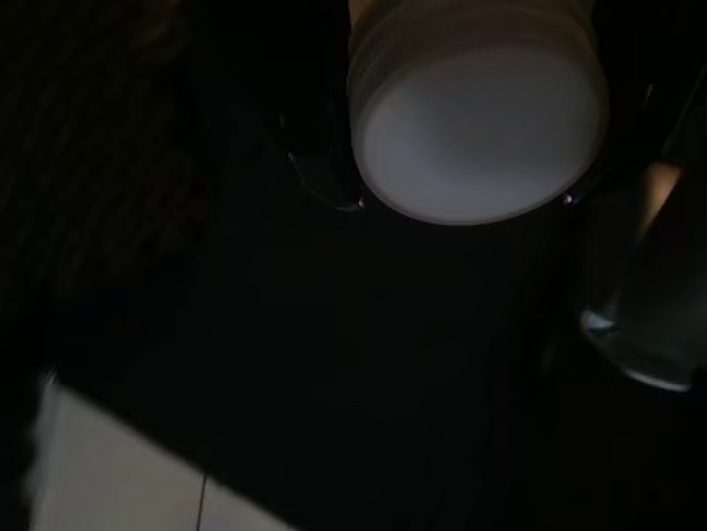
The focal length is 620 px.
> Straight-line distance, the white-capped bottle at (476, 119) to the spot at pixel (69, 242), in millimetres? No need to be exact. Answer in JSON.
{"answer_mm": 515}
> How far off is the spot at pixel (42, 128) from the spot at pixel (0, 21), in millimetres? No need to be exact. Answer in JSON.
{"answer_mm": 79}
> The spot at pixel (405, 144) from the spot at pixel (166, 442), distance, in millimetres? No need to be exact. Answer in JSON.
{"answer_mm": 647}
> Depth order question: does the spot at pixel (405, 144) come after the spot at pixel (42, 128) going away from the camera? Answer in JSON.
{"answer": false}
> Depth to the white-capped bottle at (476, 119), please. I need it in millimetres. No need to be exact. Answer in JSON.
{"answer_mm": 74}
